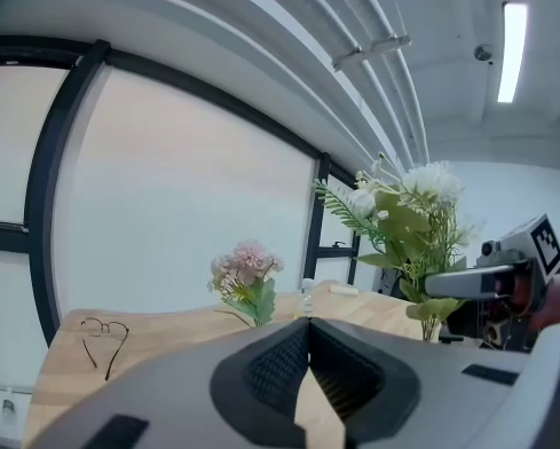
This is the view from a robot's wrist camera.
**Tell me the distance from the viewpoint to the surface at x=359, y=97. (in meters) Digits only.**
1.032

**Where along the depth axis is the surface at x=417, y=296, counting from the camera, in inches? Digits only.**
5.8

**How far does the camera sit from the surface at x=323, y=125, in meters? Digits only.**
1.035

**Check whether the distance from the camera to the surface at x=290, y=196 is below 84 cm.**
No

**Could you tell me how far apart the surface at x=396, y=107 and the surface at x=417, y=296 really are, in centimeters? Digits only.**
295.6

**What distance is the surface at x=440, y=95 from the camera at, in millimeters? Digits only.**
1513

